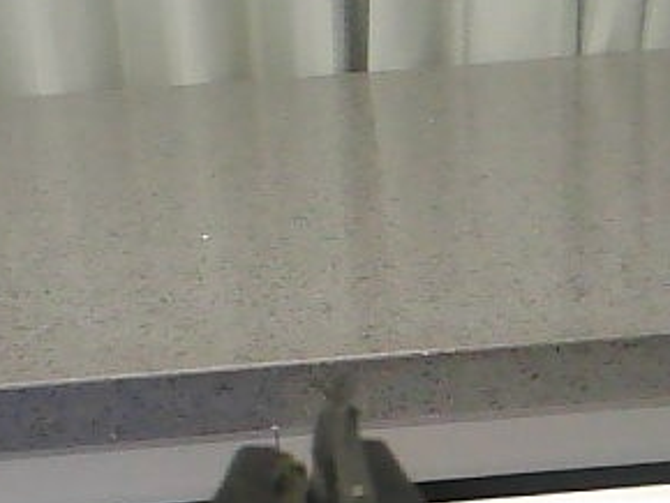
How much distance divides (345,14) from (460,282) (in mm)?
572

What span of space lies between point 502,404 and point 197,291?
19.8 centimetres

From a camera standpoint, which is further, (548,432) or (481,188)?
(481,188)

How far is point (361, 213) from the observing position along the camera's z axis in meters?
0.796

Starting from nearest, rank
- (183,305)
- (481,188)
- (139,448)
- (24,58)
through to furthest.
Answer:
(139,448) → (183,305) → (481,188) → (24,58)

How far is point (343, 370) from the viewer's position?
0.592m

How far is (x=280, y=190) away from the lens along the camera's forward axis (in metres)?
0.855

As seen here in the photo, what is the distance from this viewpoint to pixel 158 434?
0.600 meters

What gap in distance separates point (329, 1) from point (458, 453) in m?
0.641

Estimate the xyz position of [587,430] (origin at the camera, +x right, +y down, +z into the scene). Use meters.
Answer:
(0.138, 0.097, 0.621)

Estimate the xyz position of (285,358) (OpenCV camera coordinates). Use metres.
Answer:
(-0.026, 0.056, 0.593)

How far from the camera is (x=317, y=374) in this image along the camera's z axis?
59.2cm

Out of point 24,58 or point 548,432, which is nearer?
point 548,432

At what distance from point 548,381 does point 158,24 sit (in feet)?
2.309

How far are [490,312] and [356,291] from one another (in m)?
0.084

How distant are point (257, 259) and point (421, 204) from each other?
14.1cm

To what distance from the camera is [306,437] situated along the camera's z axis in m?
0.613

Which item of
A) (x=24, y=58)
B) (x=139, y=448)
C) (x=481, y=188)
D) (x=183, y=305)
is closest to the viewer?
(x=139, y=448)

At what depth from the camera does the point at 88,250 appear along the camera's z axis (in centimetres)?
76.1

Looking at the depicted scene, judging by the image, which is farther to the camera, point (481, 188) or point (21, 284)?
point (481, 188)

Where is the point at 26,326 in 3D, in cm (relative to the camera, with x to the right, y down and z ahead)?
(-17.8, 4.3, 65.2)

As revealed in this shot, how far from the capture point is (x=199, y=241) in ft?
2.500

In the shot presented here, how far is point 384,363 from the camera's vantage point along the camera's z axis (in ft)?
1.942
